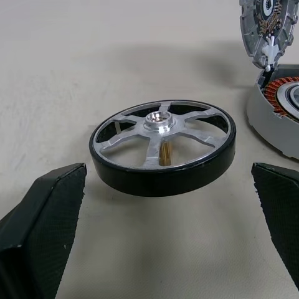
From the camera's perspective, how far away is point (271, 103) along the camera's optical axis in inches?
6.72

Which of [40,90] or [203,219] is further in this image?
[40,90]

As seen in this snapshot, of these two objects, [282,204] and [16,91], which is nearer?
[282,204]

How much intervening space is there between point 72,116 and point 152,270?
0.123 meters

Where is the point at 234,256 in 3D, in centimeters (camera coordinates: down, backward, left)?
(5.0, -11.4, -4.0)

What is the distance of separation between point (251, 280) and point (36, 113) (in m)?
0.175

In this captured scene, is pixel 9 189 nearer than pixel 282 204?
No

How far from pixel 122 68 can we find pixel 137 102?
5.5cm

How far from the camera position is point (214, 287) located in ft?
0.344

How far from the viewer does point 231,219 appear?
0.126 metres

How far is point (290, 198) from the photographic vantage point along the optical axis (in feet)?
0.248

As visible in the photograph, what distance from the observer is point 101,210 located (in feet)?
0.423

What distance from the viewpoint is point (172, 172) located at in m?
0.104

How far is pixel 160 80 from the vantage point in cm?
22.0

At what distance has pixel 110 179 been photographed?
0.114 m

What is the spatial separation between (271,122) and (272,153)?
0.83 inches

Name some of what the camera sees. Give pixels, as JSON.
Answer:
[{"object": "rotor", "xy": [161, 146]}]

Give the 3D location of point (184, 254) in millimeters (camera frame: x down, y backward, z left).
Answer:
(50, -114, -17)
